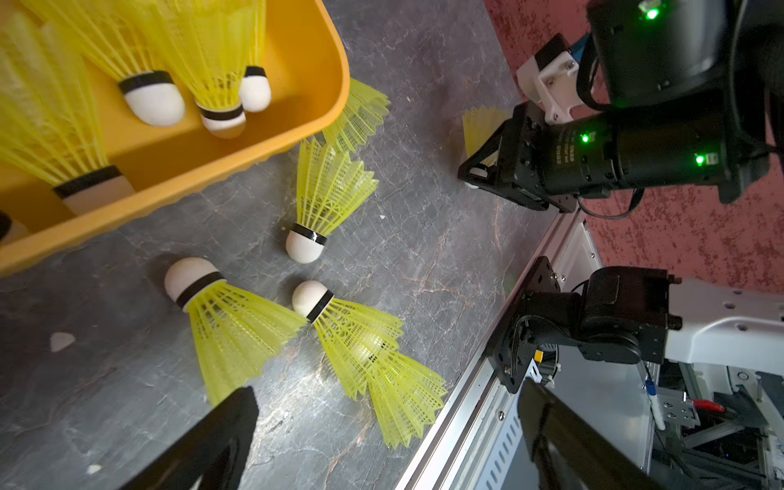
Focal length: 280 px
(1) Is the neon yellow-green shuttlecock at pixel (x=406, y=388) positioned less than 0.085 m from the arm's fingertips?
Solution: no
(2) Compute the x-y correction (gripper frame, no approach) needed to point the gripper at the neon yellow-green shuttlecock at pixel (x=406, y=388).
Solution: 0.014 m to the right, then 0.099 m down
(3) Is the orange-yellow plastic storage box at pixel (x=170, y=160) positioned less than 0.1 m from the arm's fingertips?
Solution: no
